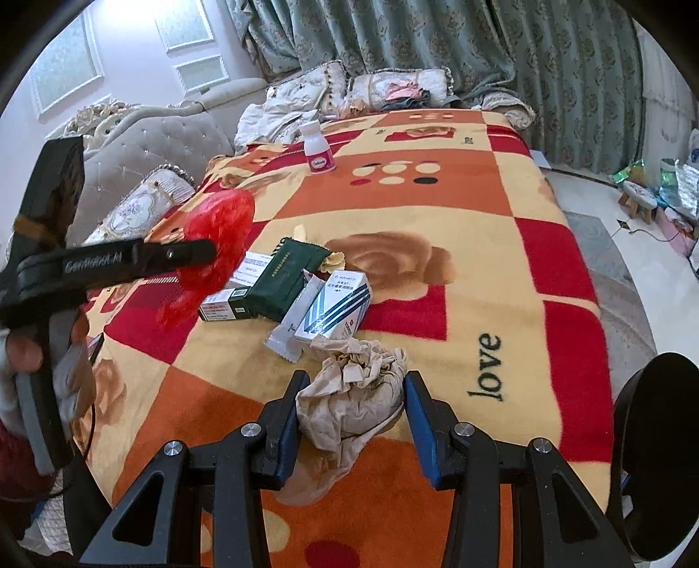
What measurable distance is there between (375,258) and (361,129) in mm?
635

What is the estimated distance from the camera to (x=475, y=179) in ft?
1.078

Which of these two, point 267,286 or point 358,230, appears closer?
point 267,286

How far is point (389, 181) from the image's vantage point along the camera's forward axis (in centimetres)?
37.1

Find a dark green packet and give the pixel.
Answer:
[284, 280]

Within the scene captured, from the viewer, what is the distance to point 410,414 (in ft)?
0.327

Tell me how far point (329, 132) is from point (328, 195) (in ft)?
1.800

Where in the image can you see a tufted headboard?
[144,144]

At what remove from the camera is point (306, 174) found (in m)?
0.470

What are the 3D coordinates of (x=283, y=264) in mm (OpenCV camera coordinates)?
(-65, -44, 250)

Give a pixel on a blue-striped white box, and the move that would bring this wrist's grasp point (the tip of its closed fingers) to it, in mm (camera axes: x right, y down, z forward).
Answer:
(337, 306), offset (-12, -39, 64)

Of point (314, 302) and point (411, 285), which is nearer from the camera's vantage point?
point (314, 302)

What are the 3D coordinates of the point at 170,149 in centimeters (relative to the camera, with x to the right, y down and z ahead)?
(-92.2, -81.6, 95.4)

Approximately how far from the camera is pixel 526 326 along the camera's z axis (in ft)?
0.567

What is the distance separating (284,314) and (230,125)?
5.890 ft

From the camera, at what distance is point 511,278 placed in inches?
8.03

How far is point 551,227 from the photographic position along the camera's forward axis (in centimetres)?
23.3

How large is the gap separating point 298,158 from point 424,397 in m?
0.665

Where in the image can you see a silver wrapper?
(291, 328)

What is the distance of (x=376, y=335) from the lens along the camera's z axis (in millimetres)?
203

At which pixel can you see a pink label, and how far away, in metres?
[321,161], 0.449 metres

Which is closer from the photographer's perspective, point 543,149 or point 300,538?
point 300,538
